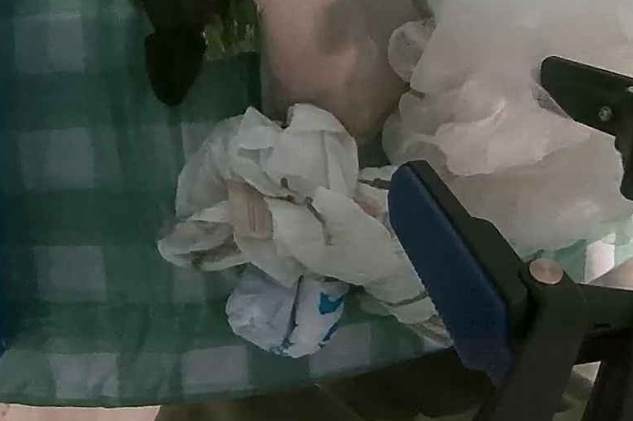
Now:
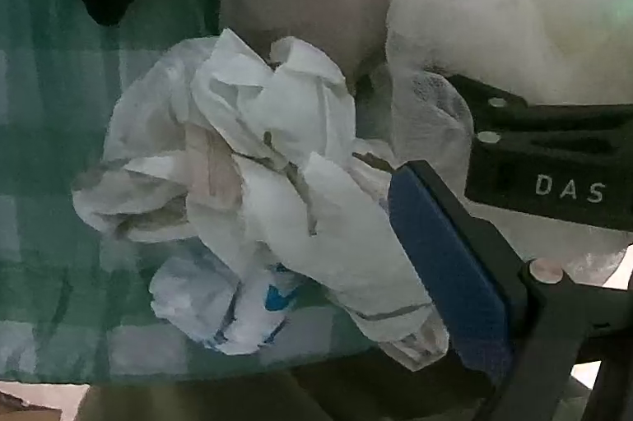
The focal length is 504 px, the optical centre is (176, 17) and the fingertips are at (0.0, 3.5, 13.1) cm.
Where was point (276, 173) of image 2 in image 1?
[298, 205]
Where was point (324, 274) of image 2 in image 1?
[342, 272]
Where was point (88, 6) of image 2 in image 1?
[156, 91]
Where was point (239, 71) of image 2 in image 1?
[258, 138]
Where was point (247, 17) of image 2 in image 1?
[282, 91]
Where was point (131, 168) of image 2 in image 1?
[195, 218]
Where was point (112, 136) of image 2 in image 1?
[180, 195]
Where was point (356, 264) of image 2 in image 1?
[364, 263]
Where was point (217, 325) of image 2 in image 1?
[284, 331]
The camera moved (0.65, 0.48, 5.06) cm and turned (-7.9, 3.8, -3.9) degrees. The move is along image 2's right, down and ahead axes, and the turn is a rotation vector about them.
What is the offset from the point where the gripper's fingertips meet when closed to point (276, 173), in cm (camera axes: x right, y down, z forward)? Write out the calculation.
In image 1: (298, 205)
Lens distortion: too large to triangulate
Estimated depth ≈ 12.7 cm
Right of the camera ≈ 2.6 cm
Down from the camera ≈ 4.1 cm
Offset = (right, down, depth) − fingertips = (2.6, 4.1, 12.7) − (0.0, 3.5, 13.1) = (2.6, 0.6, -0.4) cm
Between the fingers? maybe
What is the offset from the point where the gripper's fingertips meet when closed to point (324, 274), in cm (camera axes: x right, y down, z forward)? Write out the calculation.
In image 1: (342, 272)
Lens distortion: too large to triangulate
Estimated depth ≈ 12.4 cm
Right of the camera ≈ 4.2 cm
Down from the camera ≈ 7.2 cm
Offset = (right, down, depth) − fingertips = (4.2, 7.2, 12.4) − (0.0, 3.5, 13.1) = (4.2, 3.7, -0.7) cm
Between the fingers? no
